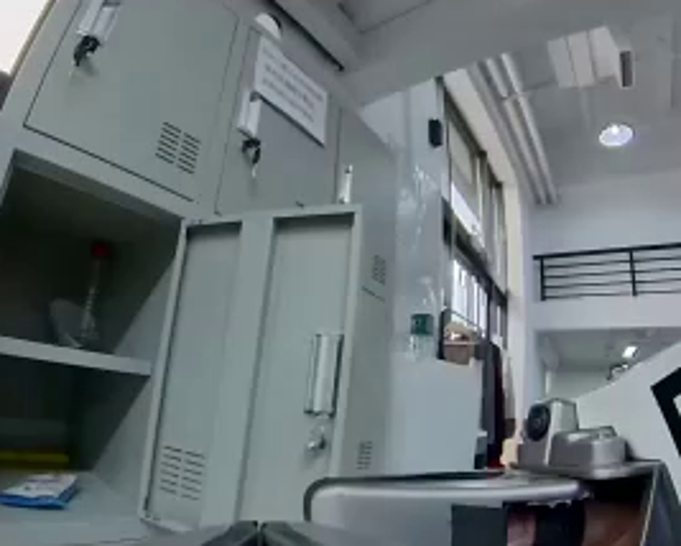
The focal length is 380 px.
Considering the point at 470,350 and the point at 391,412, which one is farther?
the point at 470,350

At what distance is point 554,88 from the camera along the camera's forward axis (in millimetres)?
4702

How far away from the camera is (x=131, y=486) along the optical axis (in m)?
0.446

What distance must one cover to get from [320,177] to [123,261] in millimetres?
428

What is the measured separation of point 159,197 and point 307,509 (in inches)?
18.21

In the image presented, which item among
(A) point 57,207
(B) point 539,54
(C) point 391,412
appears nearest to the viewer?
(A) point 57,207

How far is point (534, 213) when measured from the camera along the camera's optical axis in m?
6.631

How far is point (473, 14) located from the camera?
158.8 centimetres

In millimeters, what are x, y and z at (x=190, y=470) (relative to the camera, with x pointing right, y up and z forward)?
(-176, -240, 401)

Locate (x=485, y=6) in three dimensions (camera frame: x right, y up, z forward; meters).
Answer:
(0.664, 1.149, 1.556)

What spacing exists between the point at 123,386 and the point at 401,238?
0.824m

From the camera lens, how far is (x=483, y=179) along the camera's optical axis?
224.00 inches

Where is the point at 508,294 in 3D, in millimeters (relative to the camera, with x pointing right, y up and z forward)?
(2523, -278, 5791)

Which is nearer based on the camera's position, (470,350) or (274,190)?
(274,190)

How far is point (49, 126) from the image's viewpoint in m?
0.365

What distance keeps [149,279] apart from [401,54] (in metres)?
1.667

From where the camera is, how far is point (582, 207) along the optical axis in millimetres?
6224

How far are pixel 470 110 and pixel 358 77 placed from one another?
3348 mm

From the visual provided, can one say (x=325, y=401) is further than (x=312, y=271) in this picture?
No

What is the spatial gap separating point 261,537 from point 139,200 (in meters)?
0.478

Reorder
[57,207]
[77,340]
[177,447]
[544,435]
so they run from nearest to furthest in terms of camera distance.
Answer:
1. [544,435]
2. [177,447]
3. [57,207]
4. [77,340]

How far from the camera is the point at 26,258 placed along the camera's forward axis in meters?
0.581

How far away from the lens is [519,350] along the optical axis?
17.889ft
